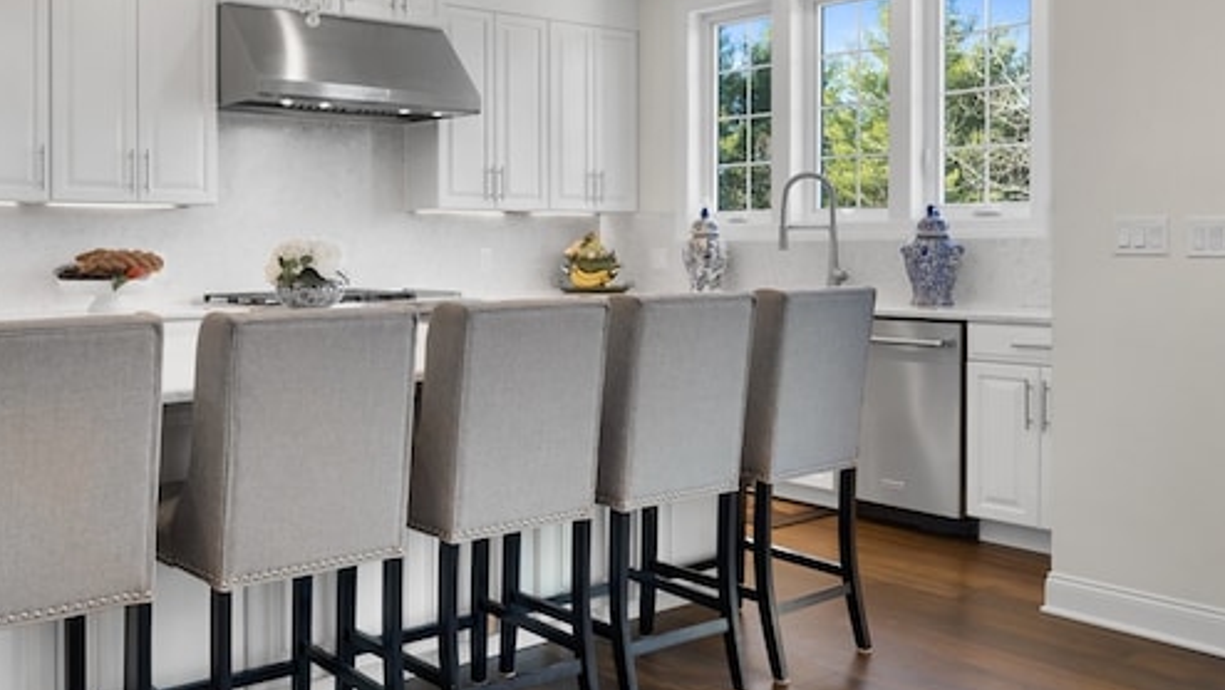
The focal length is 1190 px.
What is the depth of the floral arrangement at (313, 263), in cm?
331.6
